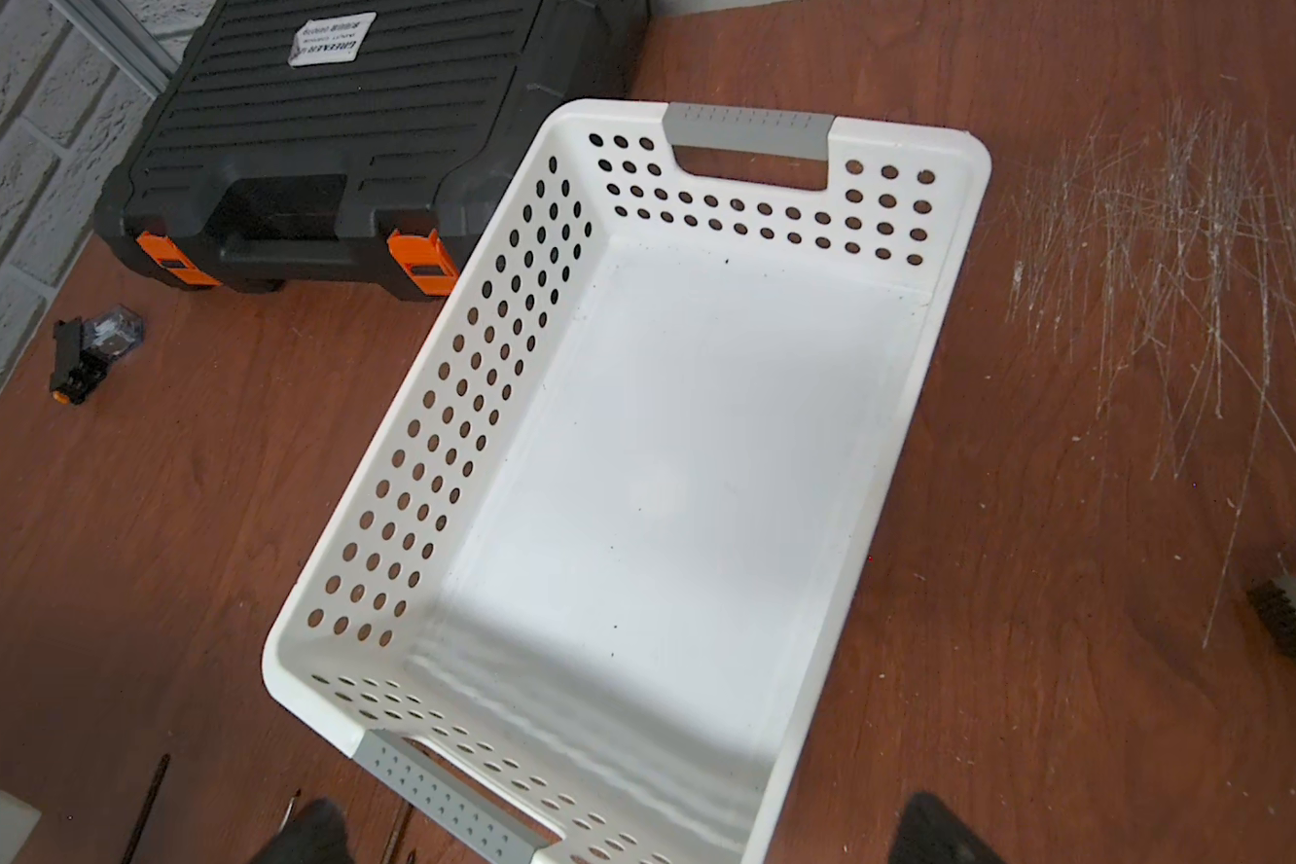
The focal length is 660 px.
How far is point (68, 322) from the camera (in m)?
0.53
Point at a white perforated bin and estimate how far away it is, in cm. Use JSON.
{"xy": [567, 604], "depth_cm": 32.3}
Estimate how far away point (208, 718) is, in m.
0.37
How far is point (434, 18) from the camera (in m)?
0.41
